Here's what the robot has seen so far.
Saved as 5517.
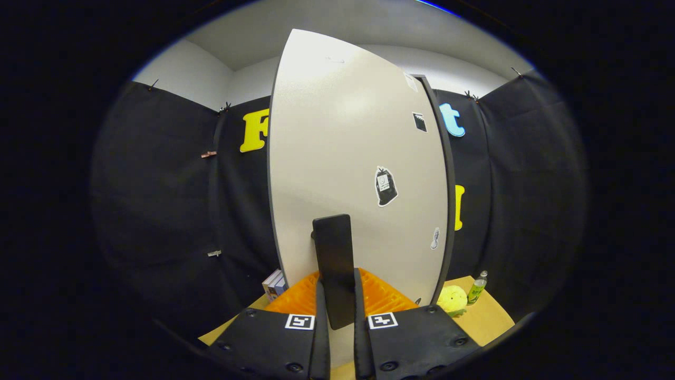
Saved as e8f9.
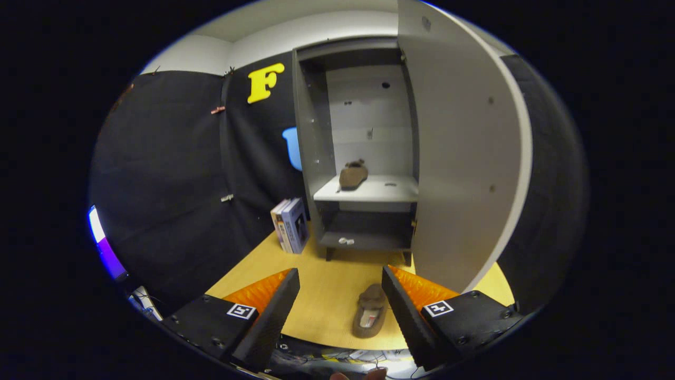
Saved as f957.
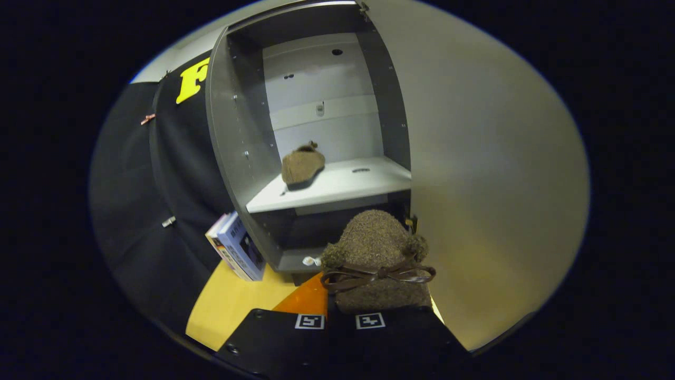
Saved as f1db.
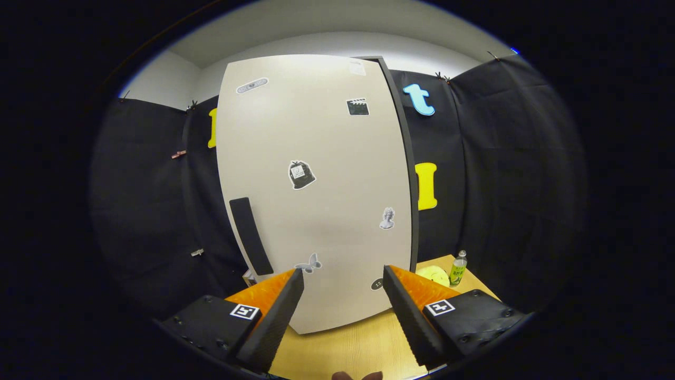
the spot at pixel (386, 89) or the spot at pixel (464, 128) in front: the spot at pixel (386, 89)
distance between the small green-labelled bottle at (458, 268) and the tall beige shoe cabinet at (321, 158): 0.689 m
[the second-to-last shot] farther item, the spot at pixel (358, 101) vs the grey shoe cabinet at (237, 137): the spot at pixel (358, 101)
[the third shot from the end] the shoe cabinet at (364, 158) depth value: 0.731 m
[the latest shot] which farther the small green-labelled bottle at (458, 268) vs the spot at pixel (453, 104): the spot at pixel (453, 104)
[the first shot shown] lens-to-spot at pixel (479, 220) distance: 0.838 m
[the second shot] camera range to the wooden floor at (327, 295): 0.487 m
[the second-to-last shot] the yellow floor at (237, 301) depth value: 0.387 m
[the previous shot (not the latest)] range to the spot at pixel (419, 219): 0.296 m
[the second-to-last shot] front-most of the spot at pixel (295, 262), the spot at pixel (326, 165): the spot at pixel (295, 262)
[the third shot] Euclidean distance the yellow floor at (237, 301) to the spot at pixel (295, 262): 0.302 m
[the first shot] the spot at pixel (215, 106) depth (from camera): 0.788 m
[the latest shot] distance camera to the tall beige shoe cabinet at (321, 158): 0.295 m
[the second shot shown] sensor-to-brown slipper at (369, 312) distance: 0.368 m
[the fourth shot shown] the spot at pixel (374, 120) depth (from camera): 0.314 m
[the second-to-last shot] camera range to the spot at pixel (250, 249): 0.476 m
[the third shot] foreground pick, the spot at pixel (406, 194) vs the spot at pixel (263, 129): the spot at pixel (406, 194)
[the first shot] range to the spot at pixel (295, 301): 0.089 m
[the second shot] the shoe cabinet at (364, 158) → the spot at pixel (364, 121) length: 0.186 m
